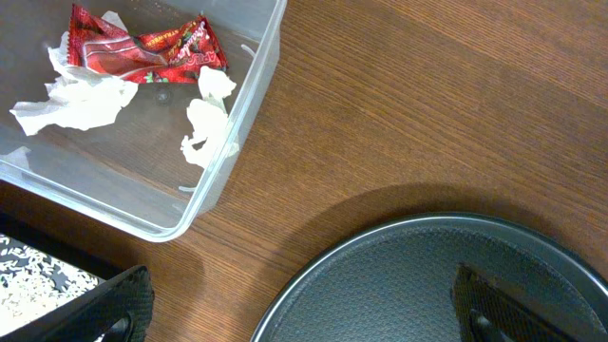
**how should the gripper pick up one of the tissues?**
pinch gently, it's thin and tears easily

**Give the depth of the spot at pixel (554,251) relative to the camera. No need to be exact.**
273 millimetres, roughly.

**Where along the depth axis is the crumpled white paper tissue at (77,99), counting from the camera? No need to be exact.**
256 millimetres, roughly.

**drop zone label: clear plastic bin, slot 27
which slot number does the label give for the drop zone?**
The label gives slot 27.

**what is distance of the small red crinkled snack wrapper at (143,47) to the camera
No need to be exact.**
Looks like 265 millimetres.

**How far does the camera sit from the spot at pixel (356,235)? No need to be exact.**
The camera is 275 millimetres from the spot at pixel (356,235).

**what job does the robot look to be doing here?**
probably clearing trash into a bin

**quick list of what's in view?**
clear plastic bin, red wrapper, white tissues, dark round tray, speckled black-and-white item, wooden table

